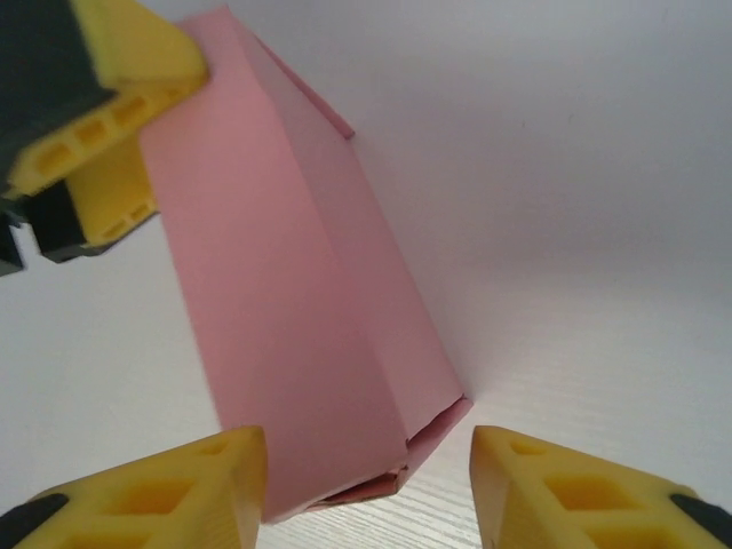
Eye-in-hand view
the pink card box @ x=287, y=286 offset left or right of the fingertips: left by 24 mm
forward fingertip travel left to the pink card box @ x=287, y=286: 45 mm
